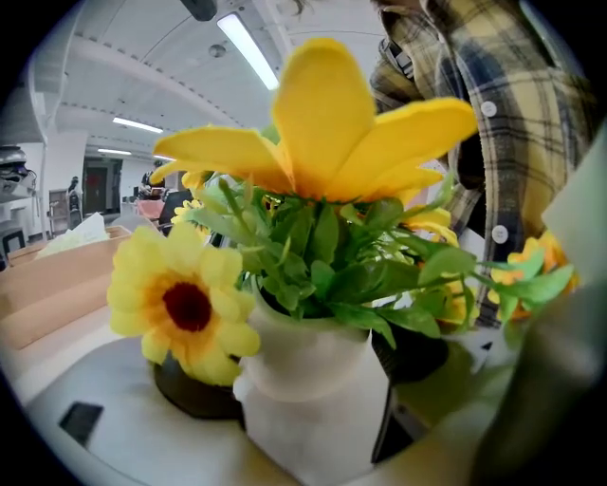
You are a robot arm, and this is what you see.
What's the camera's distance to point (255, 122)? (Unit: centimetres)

I'd estimate 276.8 centimetres.

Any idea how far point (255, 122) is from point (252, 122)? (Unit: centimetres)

The distance is about 7.4 centimetres.

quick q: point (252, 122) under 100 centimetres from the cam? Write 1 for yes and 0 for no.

0

